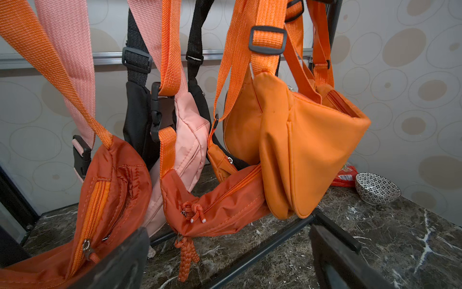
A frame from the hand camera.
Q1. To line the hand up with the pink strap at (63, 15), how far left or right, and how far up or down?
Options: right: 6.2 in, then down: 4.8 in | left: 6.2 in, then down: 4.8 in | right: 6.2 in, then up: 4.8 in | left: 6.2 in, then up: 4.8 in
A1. left: 6.2 in, then up: 4.8 in

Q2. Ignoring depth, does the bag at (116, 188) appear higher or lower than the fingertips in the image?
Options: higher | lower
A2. higher

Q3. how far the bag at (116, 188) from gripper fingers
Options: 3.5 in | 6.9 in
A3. 6.9 in

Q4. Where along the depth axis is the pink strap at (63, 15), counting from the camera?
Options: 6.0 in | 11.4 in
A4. 6.0 in

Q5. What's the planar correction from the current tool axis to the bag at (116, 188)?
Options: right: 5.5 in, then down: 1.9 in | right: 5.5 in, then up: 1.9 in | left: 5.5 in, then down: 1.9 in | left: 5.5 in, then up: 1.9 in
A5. left: 5.5 in, then down: 1.9 in

